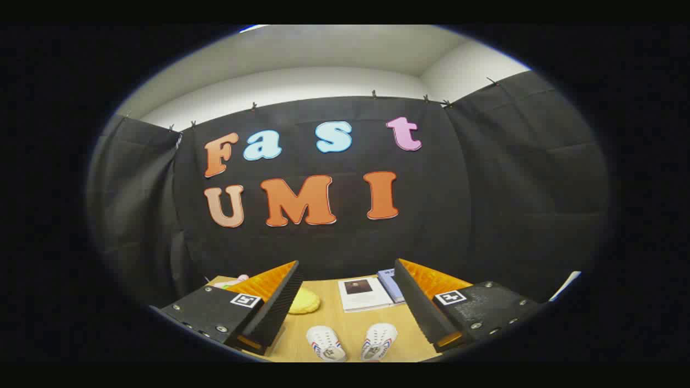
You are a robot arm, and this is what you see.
Prompt: How far away does the spot at (357, 317) sit from the point where this was shot?
Response: 48.1cm.

Prompt: please estimate depth for the white booklet seen at (364, 294)
Response: 63.3cm.

Prompt: What's the depth of the light wooden tabletop seen at (351, 325) in this frame?
Response: 43.4cm.

Prompt: Checking: how far is the spot at (327, 206) from my camera right now?
Response: 83.7cm.

Prompt: please estimate depth for the spot at (462, 302)
Response: 5.8cm.

Prompt: Kindly provide the distance between the white booklet seen at (364, 294) and the light wooden tabletop seen at (351, 325).
Response: 20.9cm.

Prompt: Which sits in front relative to the camera, the spot at (348, 200) or the spot at (328, 79)?
Response: The spot at (348, 200).

Prompt: For this image, determine the depth of the spot at (391, 197).
Response: 86.3cm.

